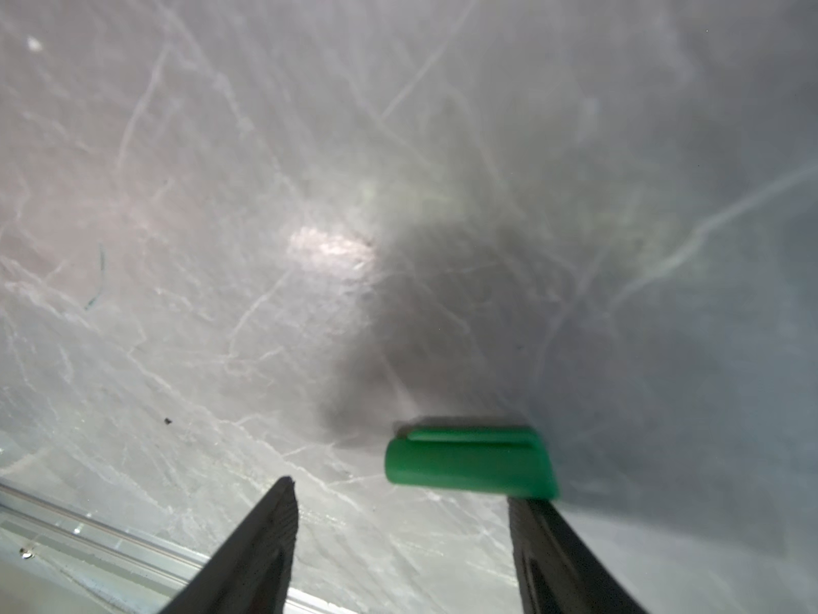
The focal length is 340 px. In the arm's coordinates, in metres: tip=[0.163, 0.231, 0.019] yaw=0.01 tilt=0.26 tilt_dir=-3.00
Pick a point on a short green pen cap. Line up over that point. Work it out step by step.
Short green pen cap: at (471, 462)
Spot straight below the gripper: (406, 490)
Offset right in the picture ≈ 0.016 m
Offset up in the picture ≈ 0.014 m
Picture right, in the arm's axes = (cos(yaw), sin(yaw)) = (cos(0.01), sin(0.01)) = (1.000, 0.010)
Picture up, in the arm's axes = (-sin(yaw), cos(yaw)) = (-0.010, 1.000)
Move = offset right * picture right + offset up * picture up = 0.016 * (1.000, 0.010) + 0.014 * (-0.010, 1.000) = (0.016, 0.014) m
New position = tip + move = (0.163, 0.231) + (0.016, 0.014) = (0.179, 0.245) m
Distance to move = sqrt(0.016^2 + 0.014^2) = 0.021 m
Lined up to begin with (within 0.02 m)? 0.021 >= 0.02, so no
